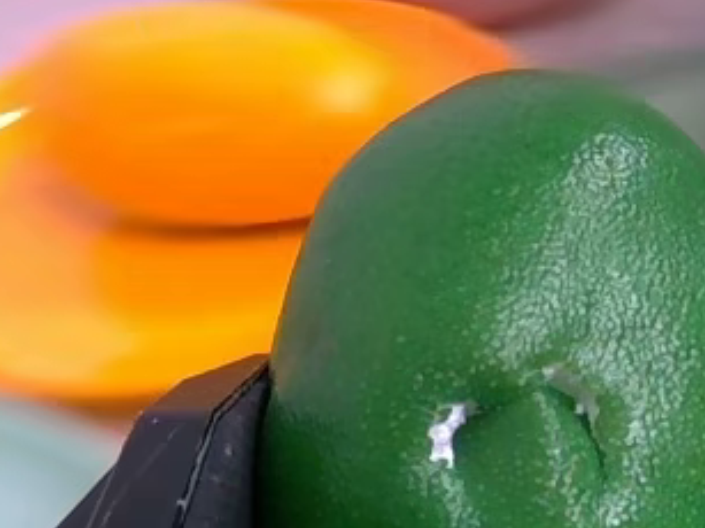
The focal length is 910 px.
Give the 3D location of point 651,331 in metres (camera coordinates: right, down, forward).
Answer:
(0.026, 0.006, 0.076)

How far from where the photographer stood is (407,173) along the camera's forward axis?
0.283 feet

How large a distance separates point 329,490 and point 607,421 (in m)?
0.024

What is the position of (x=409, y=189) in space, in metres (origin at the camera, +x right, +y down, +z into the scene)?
(0.005, -0.007, 0.085)

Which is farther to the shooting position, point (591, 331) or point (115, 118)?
point (115, 118)

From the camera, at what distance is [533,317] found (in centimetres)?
7.5

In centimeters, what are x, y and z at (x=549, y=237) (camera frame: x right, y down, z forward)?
(1.7, -0.2, 7.8)

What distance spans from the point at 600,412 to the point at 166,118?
17.6 centimetres

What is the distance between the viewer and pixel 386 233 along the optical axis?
3.28 inches

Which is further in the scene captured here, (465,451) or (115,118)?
(115,118)

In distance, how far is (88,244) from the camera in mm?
258

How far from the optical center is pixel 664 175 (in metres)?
0.084

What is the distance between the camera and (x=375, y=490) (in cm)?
7.4

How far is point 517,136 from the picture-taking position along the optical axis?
8.5 cm

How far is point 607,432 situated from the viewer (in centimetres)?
7.3

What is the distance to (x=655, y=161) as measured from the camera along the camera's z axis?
84 mm

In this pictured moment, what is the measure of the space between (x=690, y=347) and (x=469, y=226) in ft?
0.072

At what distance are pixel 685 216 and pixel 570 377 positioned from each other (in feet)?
0.068

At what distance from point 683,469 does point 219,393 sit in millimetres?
42

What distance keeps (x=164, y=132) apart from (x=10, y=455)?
0.087 meters
